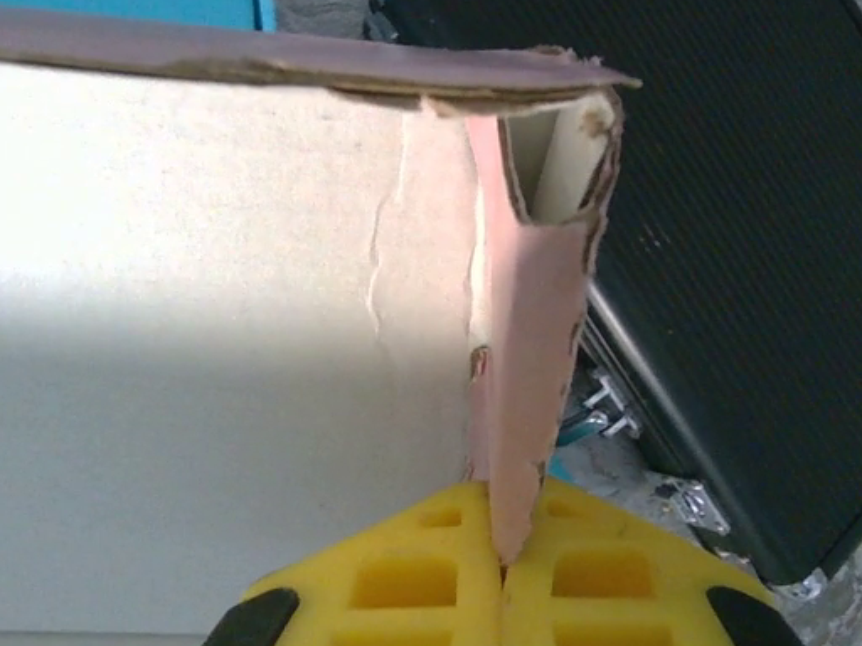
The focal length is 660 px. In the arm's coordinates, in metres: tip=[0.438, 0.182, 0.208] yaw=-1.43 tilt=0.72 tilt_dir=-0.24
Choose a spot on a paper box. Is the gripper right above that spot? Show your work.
Paper box: pixel (534, 352)
Going straight down, the gripper lands at: (380, 460)
Gap right in the image ≈ -0.007 m (as if seen from straight overhead; perspective puts the point's pixel right of the landing spot)
Gap up in the image ≈ 0.020 m
Image right, in the arm's axes = (cos(yaw), sin(yaw)) = (cos(-1.43), sin(-1.43)) = (0.140, -0.990)
Image up, in the arm's axes = (-sin(yaw), cos(yaw)) = (0.990, 0.140)
Move = gap right × image right + gap up × image up = -0.007 × (0.140, -0.990) + 0.020 × (0.990, 0.140) = (0.019, 0.010) m
New position = tip + move = (0.438, 0.182) + (0.019, 0.010) = (0.457, 0.192) m
Distance to move = √(0.019² + 0.010²) = 0.021 m
Lined up (within 0.02 m)? 0.021 ≥ 0.02, so no
